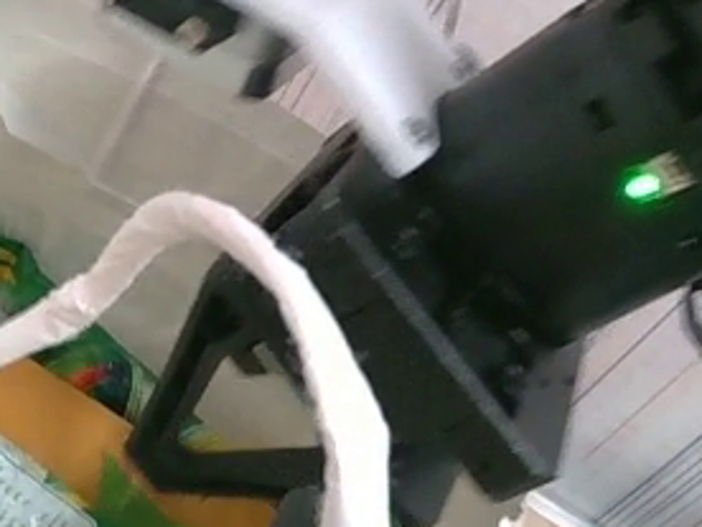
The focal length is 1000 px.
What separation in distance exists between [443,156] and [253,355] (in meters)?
0.053

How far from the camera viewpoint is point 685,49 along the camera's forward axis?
6.37 inches

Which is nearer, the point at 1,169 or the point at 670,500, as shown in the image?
the point at 1,169

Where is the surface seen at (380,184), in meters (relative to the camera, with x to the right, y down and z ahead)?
(0.005, -0.014, 0.181)

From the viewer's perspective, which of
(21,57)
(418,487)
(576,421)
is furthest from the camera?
(576,421)

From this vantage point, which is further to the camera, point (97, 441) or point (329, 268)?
point (97, 441)

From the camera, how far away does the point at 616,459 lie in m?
0.658

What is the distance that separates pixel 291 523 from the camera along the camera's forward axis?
0.082 m

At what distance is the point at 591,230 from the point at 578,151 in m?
0.015

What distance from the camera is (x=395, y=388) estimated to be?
0.175 metres

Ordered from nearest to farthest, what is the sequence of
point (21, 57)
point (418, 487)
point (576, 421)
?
1. point (418, 487)
2. point (21, 57)
3. point (576, 421)

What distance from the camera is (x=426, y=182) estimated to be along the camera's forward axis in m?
0.186

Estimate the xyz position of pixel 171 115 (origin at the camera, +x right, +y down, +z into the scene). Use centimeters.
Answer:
(-4.6, -3.8, 25.2)

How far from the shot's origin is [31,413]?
0.246m

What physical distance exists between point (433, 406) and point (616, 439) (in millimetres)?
509

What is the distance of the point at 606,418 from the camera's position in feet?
2.108

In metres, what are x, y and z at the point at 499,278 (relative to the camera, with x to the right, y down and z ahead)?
(0.028, 0.003, 0.190)

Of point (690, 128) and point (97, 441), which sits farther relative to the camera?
point (97, 441)

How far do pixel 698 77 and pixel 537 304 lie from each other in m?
0.052

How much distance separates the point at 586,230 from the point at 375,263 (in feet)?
0.130

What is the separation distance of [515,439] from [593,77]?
0.207 feet

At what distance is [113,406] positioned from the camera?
0.276 metres

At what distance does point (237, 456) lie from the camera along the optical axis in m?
0.220
